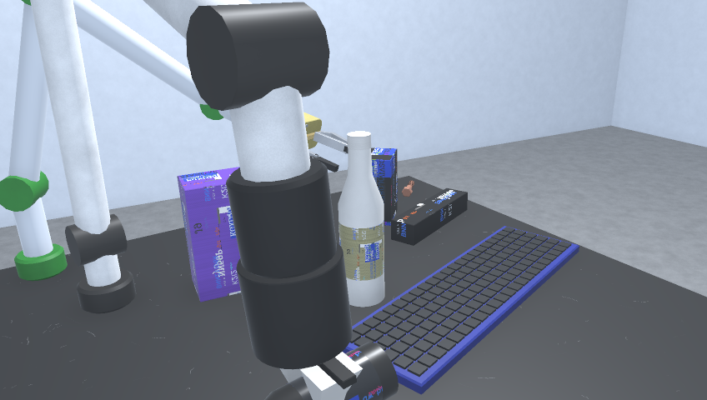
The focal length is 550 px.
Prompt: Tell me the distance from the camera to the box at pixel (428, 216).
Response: ~94.5 centimetres.

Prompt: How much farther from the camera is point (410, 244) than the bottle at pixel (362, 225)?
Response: ~21.9 centimetres.

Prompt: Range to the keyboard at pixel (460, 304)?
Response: ~71.3 centimetres.

